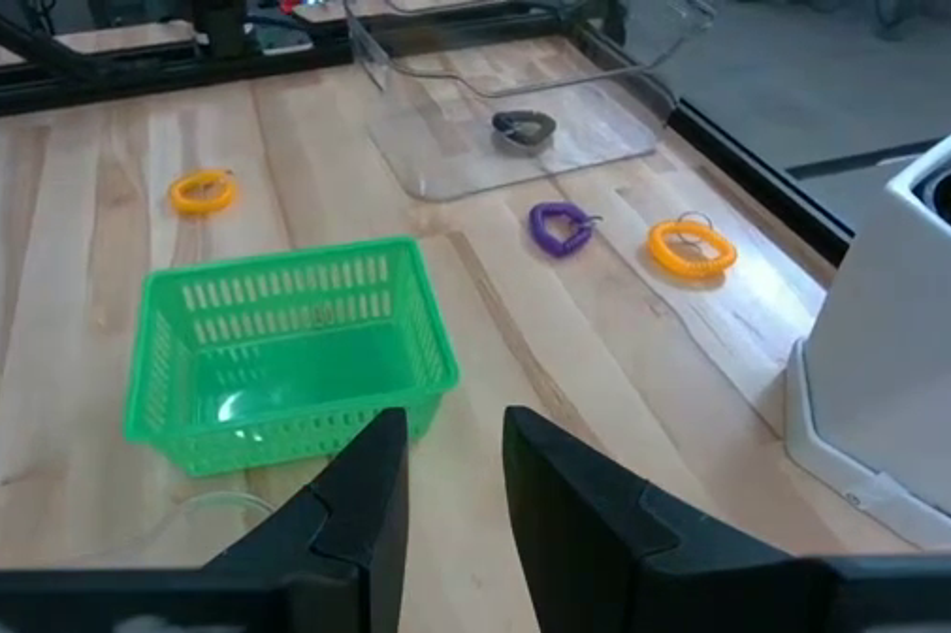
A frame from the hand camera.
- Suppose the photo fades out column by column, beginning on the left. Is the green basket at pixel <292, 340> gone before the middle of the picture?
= yes
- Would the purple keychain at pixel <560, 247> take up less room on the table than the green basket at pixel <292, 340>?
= yes
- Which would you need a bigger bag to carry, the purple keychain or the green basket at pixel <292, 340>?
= the green basket
